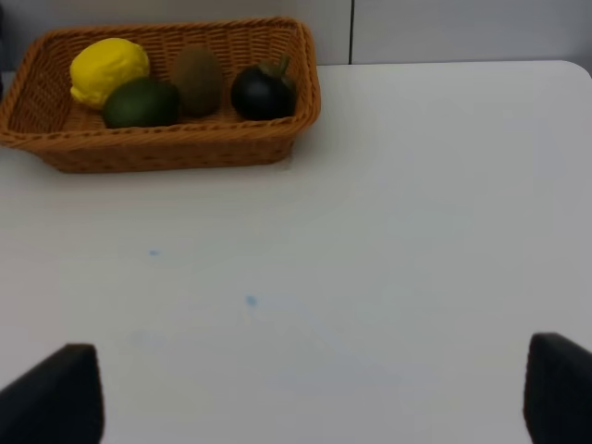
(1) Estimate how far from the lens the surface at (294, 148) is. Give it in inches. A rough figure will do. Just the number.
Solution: 23
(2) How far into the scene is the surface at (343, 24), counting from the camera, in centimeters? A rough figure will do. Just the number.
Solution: 66
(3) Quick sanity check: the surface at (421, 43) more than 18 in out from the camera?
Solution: yep
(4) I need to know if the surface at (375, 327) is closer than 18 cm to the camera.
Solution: nope
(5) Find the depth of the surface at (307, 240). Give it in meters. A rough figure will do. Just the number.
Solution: 0.50
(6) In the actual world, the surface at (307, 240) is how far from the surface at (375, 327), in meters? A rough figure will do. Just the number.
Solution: 0.11
